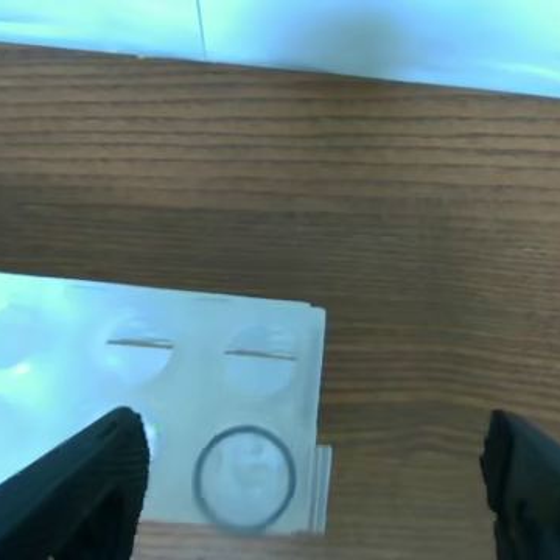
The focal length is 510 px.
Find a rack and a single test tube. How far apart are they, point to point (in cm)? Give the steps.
Rack: at (52, 366), depth ≈ 12.7 cm
Single test tube: at (245, 476), depth ≈ 12.6 cm
Offset across the image ≈ 5.6 cm
Depth offset = 12.7 − 12.6 = 0.1 cm
Total distance = √(offset across the image² + depth offset²) = √(5.6² + 0.1²) = 5.6 cm
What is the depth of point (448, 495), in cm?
8.5
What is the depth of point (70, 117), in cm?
24.4
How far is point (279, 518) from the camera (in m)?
0.127
